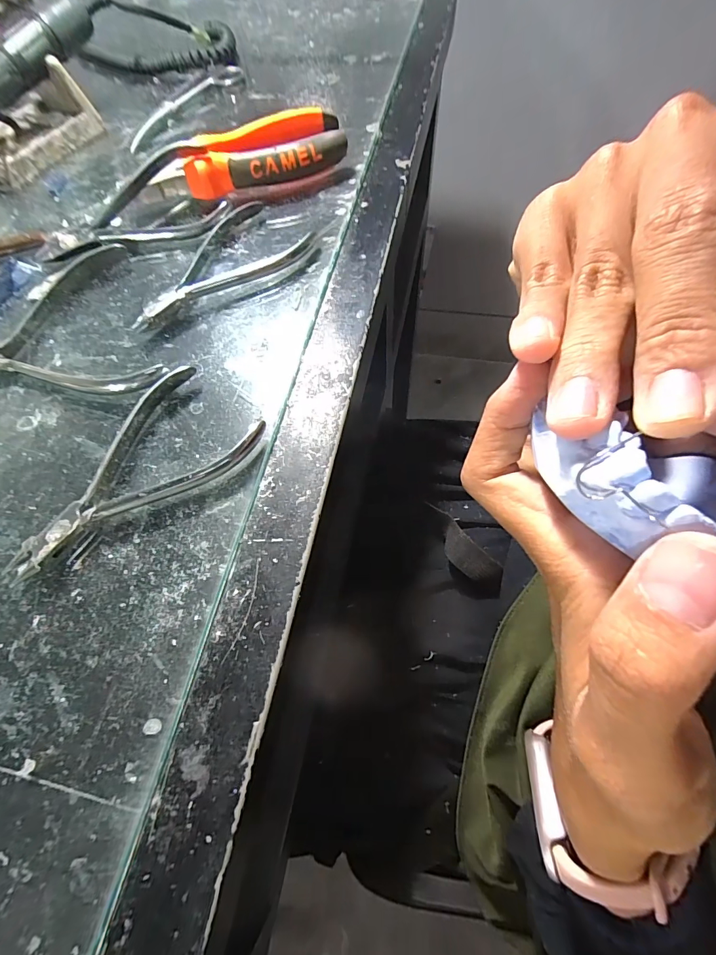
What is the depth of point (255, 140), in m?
0.257
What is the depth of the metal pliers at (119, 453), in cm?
18.8
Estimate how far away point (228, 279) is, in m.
0.233
